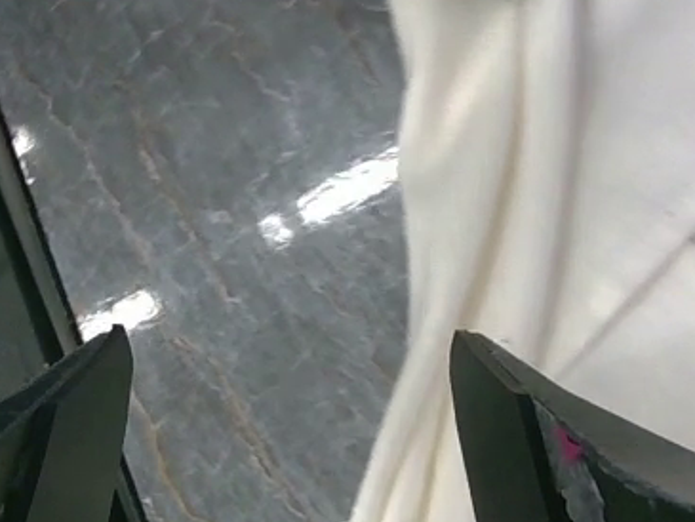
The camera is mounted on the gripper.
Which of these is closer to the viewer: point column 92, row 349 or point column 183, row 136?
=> point column 92, row 349
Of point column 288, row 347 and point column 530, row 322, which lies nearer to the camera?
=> point column 530, row 322
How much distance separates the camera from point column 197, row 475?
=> around 289 millimeters
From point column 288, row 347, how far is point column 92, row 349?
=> around 142 millimeters
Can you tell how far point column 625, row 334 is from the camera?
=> around 223 millimeters
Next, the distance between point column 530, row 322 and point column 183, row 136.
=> around 150 millimeters
